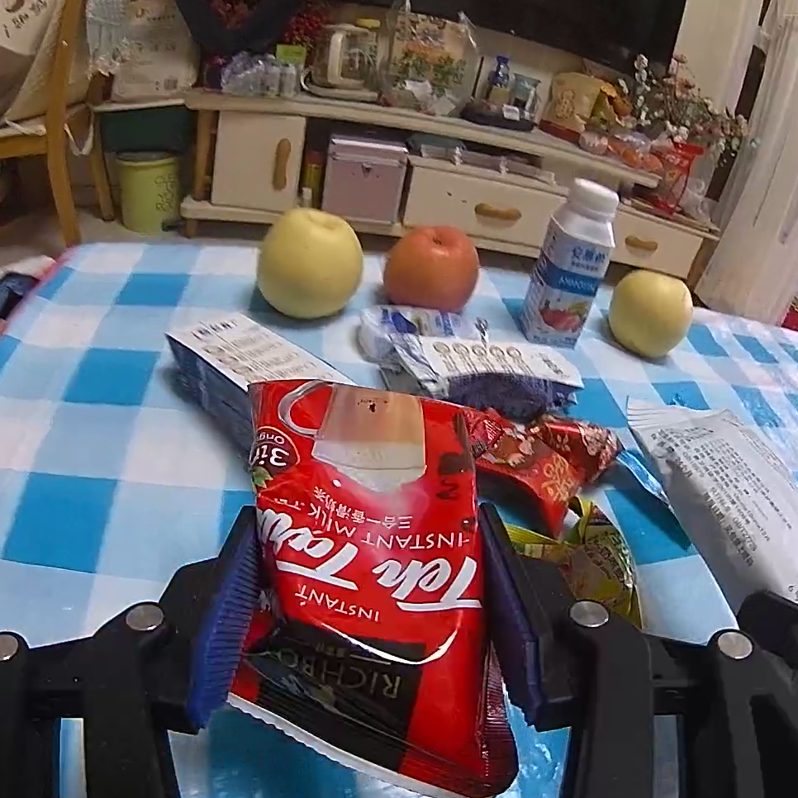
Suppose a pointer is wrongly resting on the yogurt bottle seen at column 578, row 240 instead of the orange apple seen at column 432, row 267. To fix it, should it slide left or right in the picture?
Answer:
left
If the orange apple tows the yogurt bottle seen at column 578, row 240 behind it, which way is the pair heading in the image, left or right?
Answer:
left
